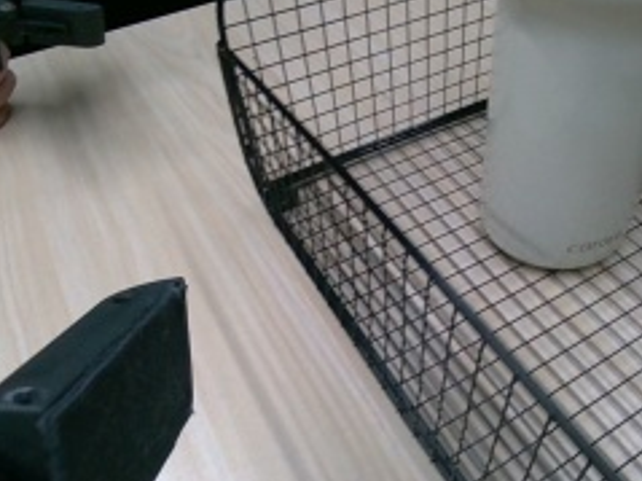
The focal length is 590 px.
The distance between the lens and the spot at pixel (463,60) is 44.2 centimetres.
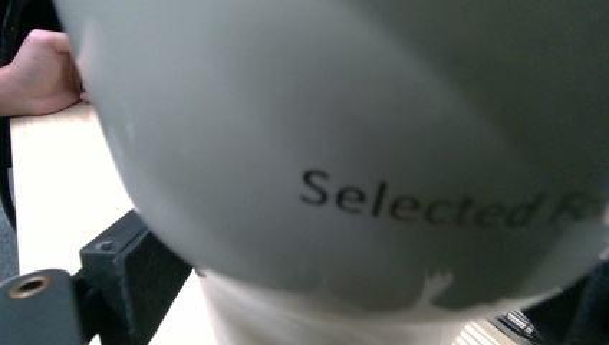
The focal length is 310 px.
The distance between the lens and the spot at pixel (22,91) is 33.6 centimetres.
